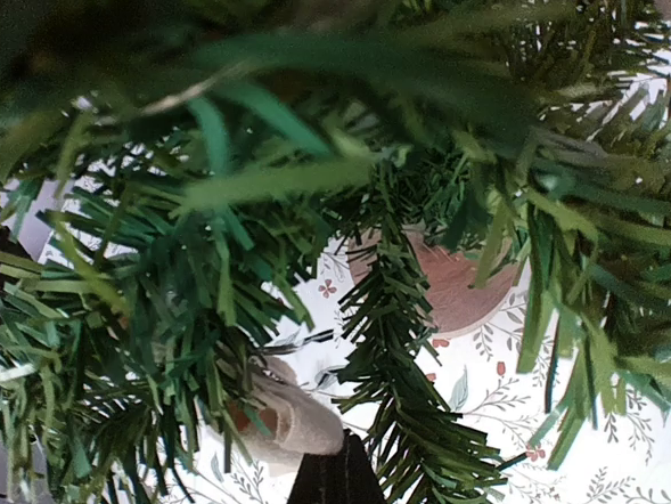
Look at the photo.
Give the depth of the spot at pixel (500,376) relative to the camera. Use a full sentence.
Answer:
Looking through the camera, the spot at pixel (500,376) is about 23.3 centimeters away.
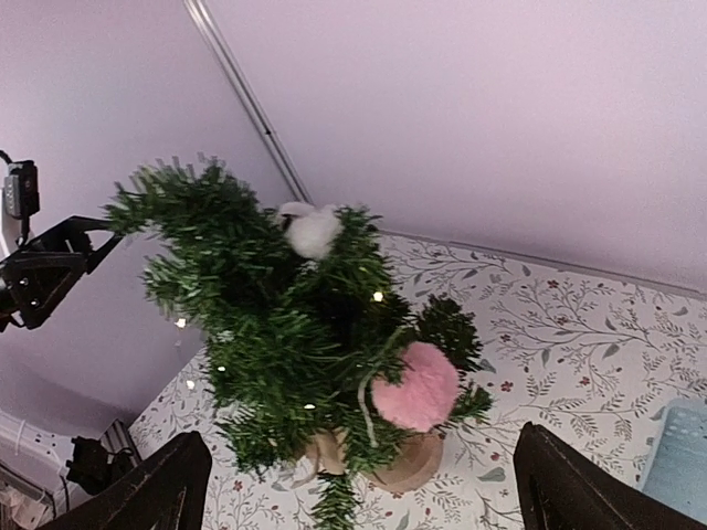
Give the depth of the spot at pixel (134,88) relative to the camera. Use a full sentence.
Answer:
Looking through the camera, the spot at pixel (134,88) is about 63.0 centimeters away.
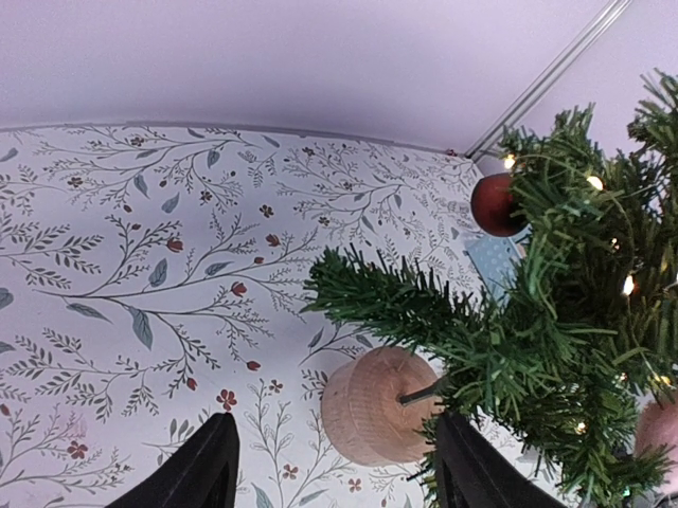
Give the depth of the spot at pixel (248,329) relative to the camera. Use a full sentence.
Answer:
Looking through the camera, the spot at pixel (248,329) is about 31.2 centimeters away.
